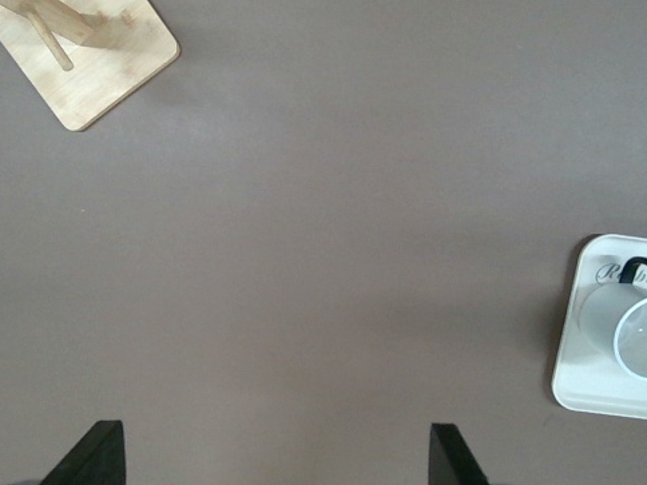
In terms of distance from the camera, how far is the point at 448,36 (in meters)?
0.585

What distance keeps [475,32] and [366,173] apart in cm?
19.5

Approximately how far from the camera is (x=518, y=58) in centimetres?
58.9

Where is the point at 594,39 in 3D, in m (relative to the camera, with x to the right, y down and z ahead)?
(0.301, -0.226, 0.587)

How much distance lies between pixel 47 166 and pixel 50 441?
35.1 centimetres

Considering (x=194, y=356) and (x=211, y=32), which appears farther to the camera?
(x=194, y=356)

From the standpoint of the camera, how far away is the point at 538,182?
609 millimetres

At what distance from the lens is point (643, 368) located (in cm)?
57.8

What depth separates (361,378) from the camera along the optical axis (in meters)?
0.640

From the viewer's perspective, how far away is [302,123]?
0.597 metres

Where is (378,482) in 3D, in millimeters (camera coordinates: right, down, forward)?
(71, 310, 660)

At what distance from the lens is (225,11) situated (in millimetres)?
579

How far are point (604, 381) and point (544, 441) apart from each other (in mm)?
106

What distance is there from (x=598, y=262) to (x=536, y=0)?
307mm

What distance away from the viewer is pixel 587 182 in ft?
2.001

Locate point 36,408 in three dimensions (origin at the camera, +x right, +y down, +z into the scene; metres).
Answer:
(-0.367, 0.212, 0.642)

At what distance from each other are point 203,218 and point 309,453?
32.6 centimetres

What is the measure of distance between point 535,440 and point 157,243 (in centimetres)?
53.1

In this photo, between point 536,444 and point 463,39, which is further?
point 536,444

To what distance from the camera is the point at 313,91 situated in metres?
0.592
